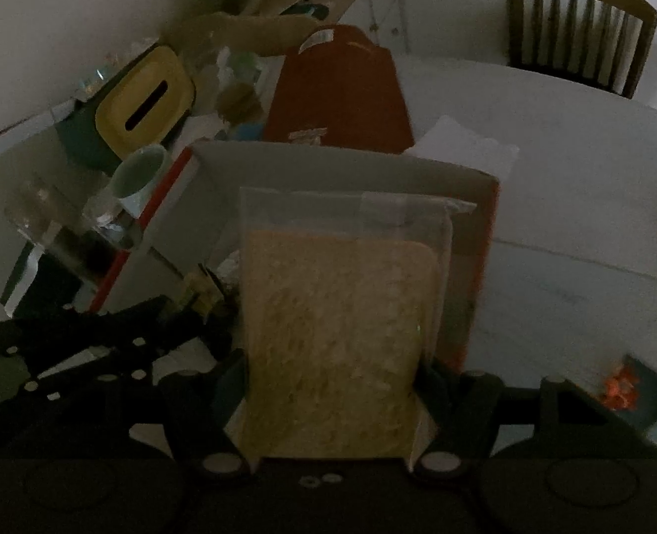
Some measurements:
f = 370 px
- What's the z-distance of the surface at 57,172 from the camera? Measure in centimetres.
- Roughly 41.8 centimetres.
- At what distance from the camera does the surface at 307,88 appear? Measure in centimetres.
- Roughly 39.8 centimetres.
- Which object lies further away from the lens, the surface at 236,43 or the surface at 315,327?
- The surface at 236,43.
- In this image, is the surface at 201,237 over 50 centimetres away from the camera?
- Nope.
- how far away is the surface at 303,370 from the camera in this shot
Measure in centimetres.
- Roughly 11.4 centimetres.
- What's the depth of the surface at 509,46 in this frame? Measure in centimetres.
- Roughly 85.4 centimetres.
